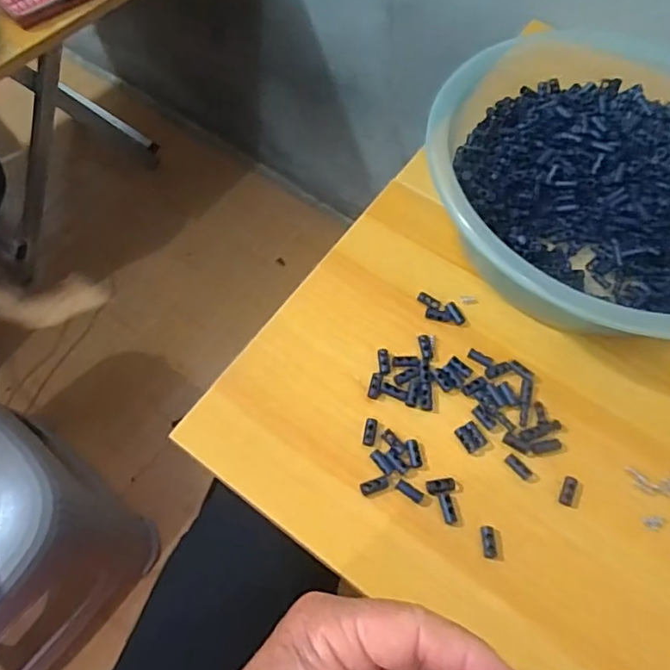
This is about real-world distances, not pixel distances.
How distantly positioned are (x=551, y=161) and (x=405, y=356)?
0.690 feet

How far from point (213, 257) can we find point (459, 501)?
2.387 feet

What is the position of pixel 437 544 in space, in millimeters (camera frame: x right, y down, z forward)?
(63, 130, 369)

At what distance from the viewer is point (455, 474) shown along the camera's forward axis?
390 mm

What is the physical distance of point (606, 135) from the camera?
0.469 m

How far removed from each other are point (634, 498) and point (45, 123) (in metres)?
0.840

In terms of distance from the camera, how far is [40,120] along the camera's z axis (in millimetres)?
782

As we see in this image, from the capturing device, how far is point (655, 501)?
393mm

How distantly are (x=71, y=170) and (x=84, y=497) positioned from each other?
2.370 ft

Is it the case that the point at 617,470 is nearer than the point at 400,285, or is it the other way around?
the point at 617,470

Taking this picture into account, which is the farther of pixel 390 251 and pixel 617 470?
pixel 390 251

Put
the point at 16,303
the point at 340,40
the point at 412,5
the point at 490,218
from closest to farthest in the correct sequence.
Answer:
the point at 490,218 → the point at 412,5 → the point at 340,40 → the point at 16,303

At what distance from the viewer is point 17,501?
525 millimetres

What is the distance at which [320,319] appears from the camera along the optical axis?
429mm

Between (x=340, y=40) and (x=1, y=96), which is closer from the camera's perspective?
(x=340, y=40)

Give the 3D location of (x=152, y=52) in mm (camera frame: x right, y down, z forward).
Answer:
(-352, -545, 1046)

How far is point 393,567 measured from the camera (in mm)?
361

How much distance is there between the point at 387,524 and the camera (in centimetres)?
37.0

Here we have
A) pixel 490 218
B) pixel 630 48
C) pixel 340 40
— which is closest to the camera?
pixel 490 218

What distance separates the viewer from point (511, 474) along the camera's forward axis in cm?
39.2

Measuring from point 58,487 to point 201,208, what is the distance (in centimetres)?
69.4

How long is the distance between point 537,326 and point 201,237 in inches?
28.10

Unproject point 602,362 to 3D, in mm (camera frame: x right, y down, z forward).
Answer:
(194, 19, 434)
